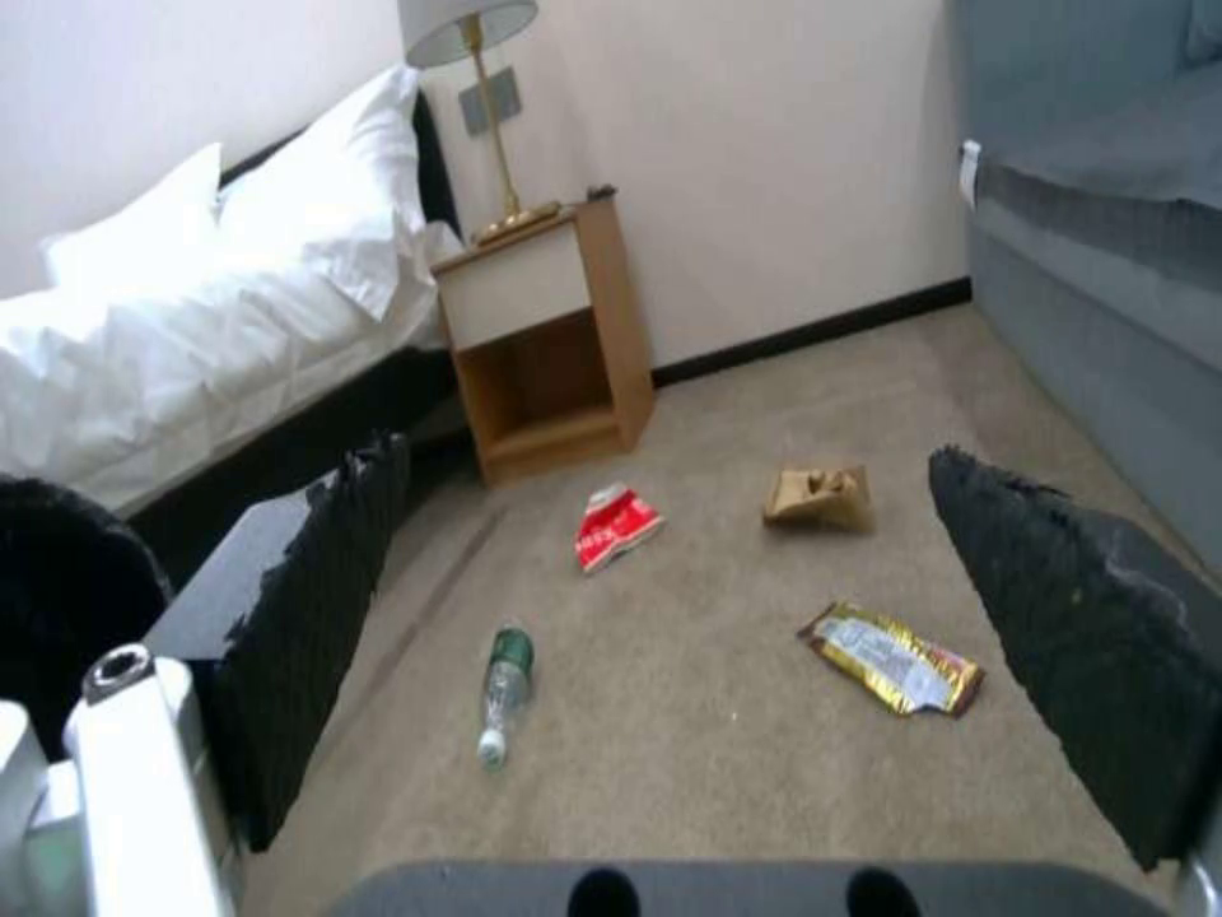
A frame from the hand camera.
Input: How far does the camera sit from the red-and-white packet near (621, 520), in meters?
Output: Around 1.118 meters.
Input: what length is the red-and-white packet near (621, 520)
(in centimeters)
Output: It measures roughly 14.3 centimeters.
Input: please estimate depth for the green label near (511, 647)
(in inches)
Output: Estimated at 32.9 inches.
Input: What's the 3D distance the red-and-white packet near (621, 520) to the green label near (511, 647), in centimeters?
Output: Somewhere around 34.1 centimeters.
